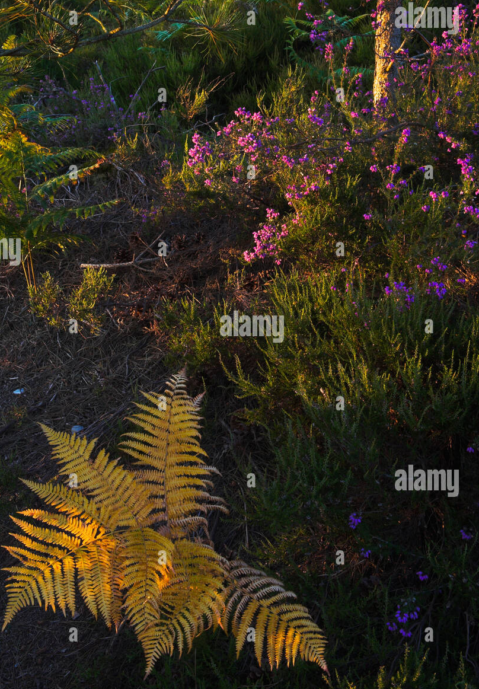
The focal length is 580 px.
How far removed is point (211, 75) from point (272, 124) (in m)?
2.20

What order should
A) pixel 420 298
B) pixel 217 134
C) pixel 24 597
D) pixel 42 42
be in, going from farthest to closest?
pixel 217 134
pixel 42 42
pixel 420 298
pixel 24 597

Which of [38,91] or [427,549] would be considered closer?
[427,549]

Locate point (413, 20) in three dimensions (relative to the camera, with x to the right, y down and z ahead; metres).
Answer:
(1.37, -2.54, 4.59)

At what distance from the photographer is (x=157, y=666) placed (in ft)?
7.21

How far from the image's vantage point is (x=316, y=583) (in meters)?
2.24

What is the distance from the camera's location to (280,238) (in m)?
3.38

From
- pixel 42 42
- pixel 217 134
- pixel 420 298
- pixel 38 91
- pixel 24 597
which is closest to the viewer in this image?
pixel 24 597

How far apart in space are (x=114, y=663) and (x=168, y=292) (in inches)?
81.2

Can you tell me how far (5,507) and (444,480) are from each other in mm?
2015

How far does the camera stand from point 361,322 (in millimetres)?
2686

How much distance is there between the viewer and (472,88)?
11.8ft

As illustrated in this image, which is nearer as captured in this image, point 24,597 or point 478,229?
point 24,597

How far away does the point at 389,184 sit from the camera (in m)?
3.11

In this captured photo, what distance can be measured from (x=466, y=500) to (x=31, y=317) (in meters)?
2.89

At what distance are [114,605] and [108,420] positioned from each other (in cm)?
121

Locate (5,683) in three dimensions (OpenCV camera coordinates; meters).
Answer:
(-0.93, 1.35, 2.31)

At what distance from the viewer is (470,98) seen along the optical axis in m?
3.57

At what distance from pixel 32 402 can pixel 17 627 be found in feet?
4.15

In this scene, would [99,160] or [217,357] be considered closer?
[217,357]

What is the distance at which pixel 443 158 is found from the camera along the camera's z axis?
139 inches

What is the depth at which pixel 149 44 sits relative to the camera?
606cm

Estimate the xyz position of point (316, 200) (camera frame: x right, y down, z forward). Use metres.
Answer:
(0.45, -0.84, 3.40)
